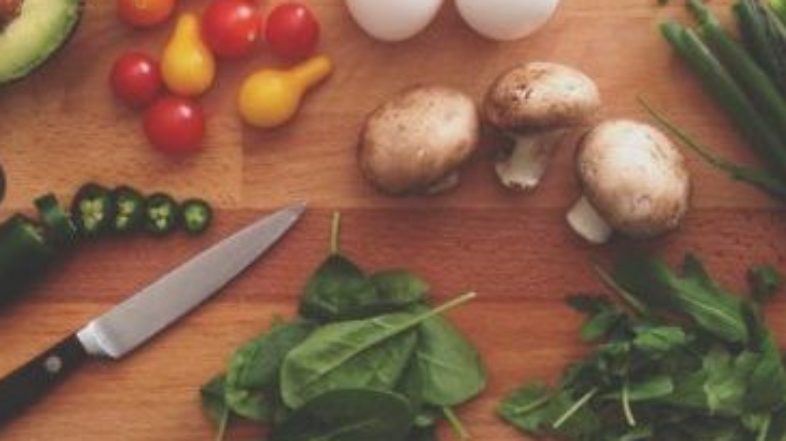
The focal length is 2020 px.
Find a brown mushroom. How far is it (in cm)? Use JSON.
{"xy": [537, 117], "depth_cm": 77.6}
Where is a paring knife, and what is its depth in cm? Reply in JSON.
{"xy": [87, 343], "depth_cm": 81.1}
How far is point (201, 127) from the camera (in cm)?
81.3
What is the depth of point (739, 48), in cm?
80.0
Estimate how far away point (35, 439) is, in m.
0.820
